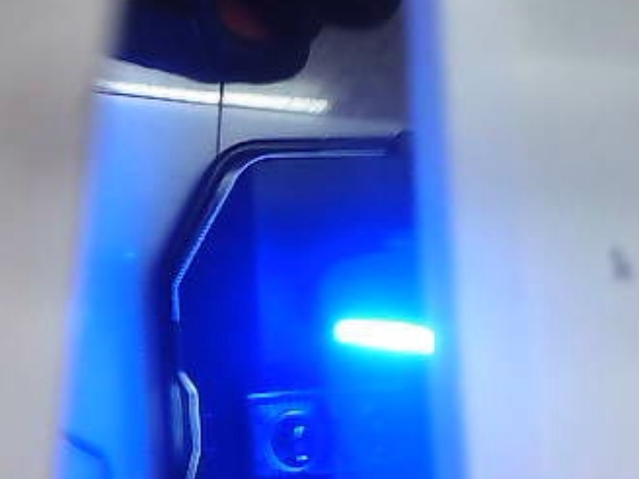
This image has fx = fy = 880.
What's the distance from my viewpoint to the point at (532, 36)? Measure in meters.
roughly 0.23 m
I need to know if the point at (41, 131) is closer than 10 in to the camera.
yes
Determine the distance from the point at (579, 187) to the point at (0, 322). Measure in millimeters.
roughly 143 mm
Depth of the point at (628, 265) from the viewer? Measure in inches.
roughly 9 in
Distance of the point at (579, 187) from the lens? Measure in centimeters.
roughly 23 cm
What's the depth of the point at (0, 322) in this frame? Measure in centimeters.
roughly 18 cm
